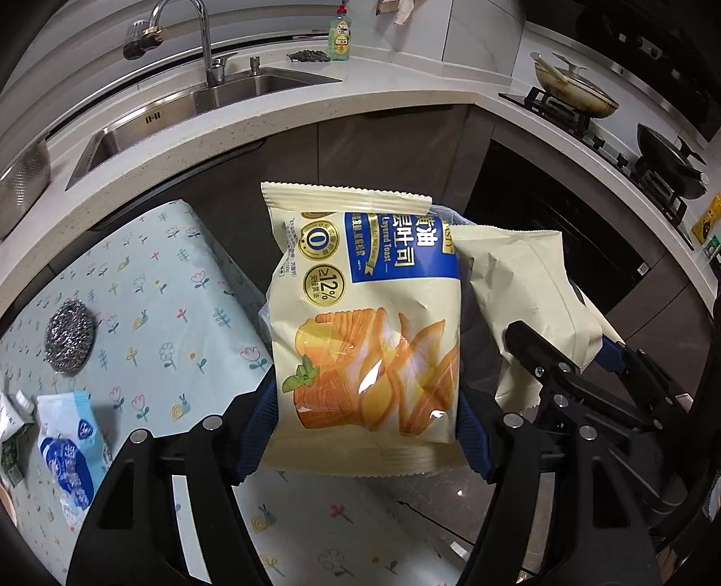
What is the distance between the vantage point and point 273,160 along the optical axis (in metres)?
0.408

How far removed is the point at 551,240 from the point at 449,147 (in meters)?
0.688

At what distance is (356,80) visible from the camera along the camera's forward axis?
1.559 ft

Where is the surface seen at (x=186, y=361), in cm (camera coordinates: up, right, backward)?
(-5.3, -13.6, -18.0)

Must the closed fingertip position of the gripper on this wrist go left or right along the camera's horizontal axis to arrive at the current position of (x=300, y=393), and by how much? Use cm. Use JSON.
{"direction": "left", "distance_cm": 2.1}

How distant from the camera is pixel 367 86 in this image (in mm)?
442

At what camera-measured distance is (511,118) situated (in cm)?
54.9

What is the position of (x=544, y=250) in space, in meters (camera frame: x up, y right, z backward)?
(0.031, 0.132, -0.167)

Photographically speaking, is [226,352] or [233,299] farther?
[233,299]

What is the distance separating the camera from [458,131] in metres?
0.688

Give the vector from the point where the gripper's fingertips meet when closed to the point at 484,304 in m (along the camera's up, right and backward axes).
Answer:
(0.027, 0.080, -0.036)

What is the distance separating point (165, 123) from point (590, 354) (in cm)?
96.0

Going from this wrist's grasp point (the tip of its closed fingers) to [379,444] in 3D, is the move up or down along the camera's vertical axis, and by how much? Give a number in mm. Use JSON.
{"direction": "down", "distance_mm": 20}

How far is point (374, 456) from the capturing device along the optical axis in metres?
0.091

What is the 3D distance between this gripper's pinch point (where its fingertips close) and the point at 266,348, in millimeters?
106

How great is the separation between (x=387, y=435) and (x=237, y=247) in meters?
0.479

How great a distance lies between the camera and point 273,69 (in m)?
0.588

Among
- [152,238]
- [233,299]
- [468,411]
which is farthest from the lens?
[152,238]

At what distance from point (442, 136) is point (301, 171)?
17.47 inches

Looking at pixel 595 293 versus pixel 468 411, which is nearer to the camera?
pixel 468 411

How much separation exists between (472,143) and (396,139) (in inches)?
12.26

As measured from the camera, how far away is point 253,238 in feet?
1.616

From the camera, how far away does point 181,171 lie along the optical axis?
11.85 inches

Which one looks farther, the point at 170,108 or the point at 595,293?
the point at 595,293

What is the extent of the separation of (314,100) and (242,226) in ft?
0.823

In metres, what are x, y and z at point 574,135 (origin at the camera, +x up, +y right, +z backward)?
(0.441, 0.598, -0.512)

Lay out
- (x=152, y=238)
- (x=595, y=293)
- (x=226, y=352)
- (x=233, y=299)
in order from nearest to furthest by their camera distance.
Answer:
(x=226, y=352) < (x=233, y=299) < (x=152, y=238) < (x=595, y=293)
